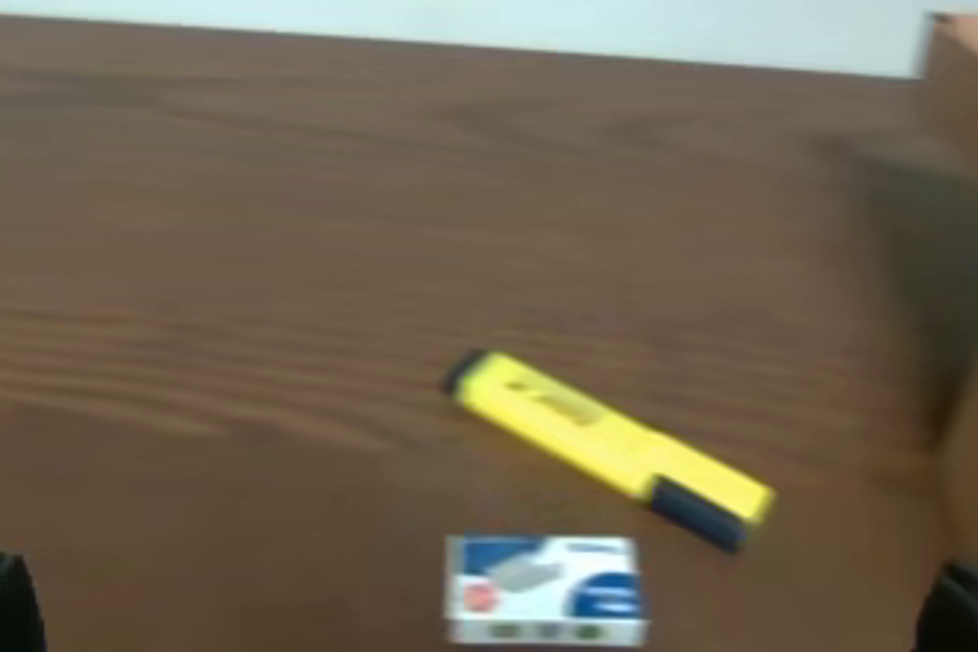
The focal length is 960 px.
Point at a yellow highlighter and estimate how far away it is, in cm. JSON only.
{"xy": [629, 456], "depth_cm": 31.3}
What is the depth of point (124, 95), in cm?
54.0
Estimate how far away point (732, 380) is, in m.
0.366
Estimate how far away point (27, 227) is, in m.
0.430
